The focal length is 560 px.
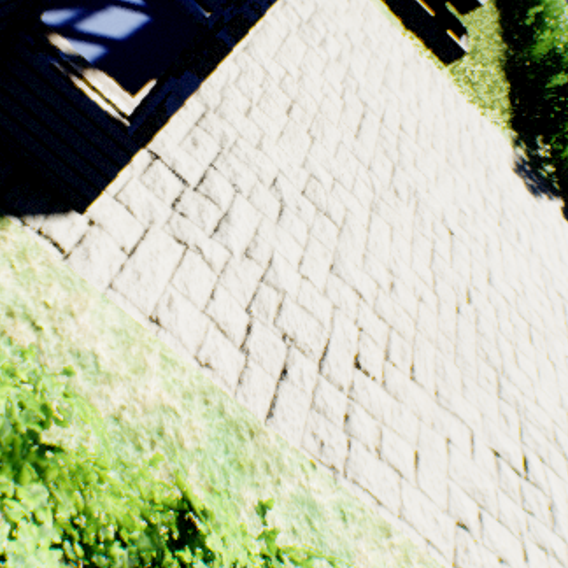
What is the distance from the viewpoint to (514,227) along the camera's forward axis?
1070 cm

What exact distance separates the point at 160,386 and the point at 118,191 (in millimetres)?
1670

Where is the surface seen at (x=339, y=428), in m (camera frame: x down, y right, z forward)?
(1.23, 0.47, 5.37)

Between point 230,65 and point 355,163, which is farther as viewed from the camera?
point 355,163

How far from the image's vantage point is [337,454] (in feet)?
17.2

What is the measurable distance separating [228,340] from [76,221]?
1.61 meters

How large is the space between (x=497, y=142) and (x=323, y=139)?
6.68 meters

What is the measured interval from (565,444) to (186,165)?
6.22 meters

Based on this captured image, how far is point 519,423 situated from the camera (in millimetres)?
7560

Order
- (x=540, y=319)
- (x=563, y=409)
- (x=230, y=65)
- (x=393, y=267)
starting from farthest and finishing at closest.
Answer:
(x=540, y=319)
(x=563, y=409)
(x=393, y=267)
(x=230, y=65)

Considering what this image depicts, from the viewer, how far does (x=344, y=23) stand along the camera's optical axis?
9902 millimetres

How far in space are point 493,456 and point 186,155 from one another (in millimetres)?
4740

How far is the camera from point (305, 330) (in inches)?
221

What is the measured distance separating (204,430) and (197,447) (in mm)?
141

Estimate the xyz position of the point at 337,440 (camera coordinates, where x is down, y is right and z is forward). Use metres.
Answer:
(1.32, 0.44, 5.29)

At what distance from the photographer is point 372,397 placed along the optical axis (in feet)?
19.2

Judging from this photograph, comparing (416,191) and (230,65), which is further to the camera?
(416,191)

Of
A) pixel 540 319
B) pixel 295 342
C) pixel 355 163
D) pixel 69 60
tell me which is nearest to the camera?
pixel 69 60

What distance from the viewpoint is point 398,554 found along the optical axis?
17.2ft

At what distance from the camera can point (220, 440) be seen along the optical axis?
4459 mm

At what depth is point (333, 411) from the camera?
5418 millimetres

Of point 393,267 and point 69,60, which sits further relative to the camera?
point 393,267

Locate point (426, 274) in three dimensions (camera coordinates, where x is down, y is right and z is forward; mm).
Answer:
(-184, 1873, 7691)
